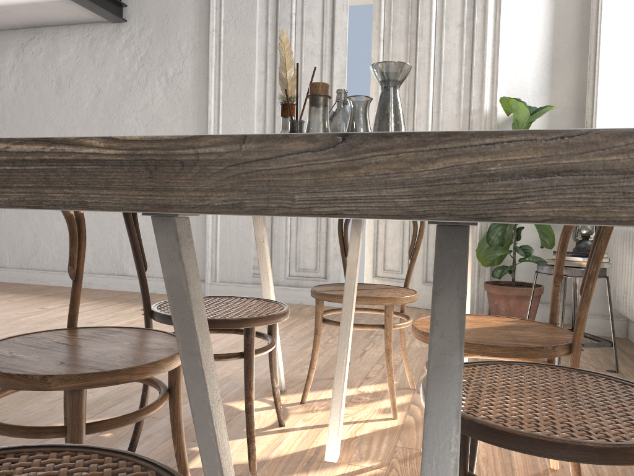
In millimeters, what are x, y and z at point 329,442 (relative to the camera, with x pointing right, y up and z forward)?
(39, -615, 1693)

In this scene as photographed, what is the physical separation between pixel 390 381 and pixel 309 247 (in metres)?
2.64

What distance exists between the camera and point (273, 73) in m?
4.65

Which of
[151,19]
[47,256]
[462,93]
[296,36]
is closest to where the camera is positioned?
[462,93]

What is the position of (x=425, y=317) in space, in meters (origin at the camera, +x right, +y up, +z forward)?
(0.33, -0.23, 1.66)

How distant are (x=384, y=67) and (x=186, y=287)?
3.10 ft

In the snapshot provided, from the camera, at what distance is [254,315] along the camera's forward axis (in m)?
1.66

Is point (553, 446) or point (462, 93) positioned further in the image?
point (462, 93)

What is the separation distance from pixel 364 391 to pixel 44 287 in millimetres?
3963

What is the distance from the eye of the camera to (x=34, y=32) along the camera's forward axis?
17.3 ft

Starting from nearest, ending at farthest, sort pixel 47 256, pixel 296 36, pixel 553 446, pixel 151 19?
pixel 553 446
pixel 296 36
pixel 151 19
pixel 47 256

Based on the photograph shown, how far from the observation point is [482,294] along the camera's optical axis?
13.8ft

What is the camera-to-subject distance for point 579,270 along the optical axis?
8.90 feet

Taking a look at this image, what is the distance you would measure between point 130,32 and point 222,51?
0.94 meters

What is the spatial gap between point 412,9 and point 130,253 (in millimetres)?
3269

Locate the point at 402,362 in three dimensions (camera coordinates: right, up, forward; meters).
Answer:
(0.44, -0.62, 2.85)

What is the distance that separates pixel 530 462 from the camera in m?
1.71

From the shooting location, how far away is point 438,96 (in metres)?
4.42

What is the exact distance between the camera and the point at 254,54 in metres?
4.65

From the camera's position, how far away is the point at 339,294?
2104 mm

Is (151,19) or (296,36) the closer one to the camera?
(296,36)

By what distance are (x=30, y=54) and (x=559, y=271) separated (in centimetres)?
540

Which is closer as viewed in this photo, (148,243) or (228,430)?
(228,430)
